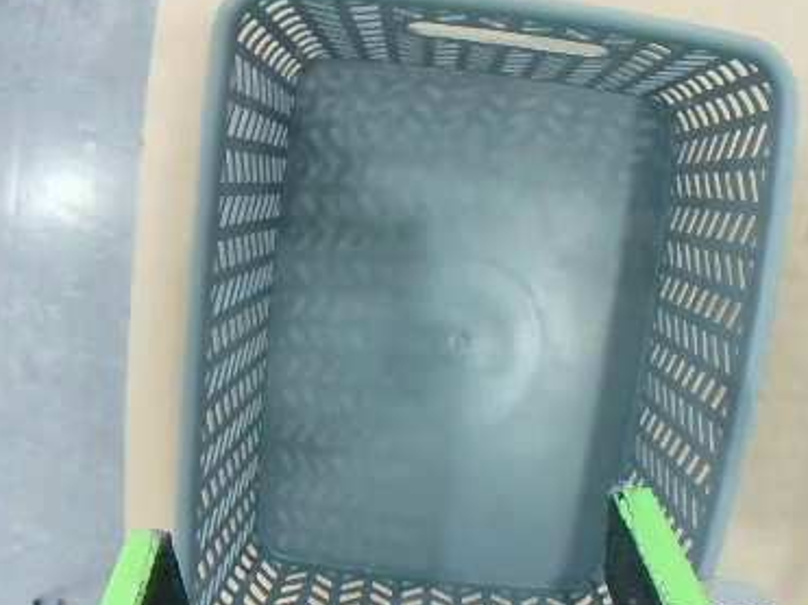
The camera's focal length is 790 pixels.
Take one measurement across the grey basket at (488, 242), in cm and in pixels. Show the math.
Real span: about 21.9 cm
Edge pixels: (194, 330), (752, 390)
Span in the image = sqrt((752 - 194)^2 + (390 - 330)^2) = 561 px
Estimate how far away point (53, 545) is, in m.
1.379
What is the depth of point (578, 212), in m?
0.400
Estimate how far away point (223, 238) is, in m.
0.304
